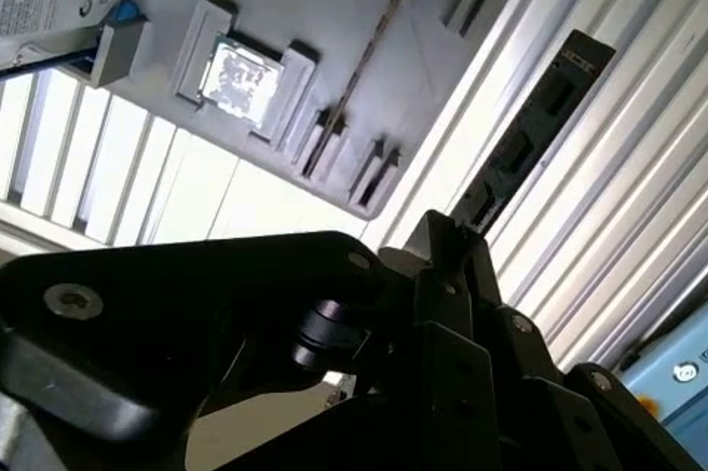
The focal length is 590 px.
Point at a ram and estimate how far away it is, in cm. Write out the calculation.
Pixel: (531, 135)
Edges: (470, 223), (595, 40)
Span in pixels = √((595 - 470)² + (223 - 40)²) = 222 px
Actual span ≈ 5.2 cm
Distance from the camera = focal length × actual span / span in pixels = 590 × 5.2 / 222 = 13.8 cm
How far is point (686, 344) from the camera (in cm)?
37.8
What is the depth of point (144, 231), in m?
0.374
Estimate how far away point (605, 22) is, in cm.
31.4
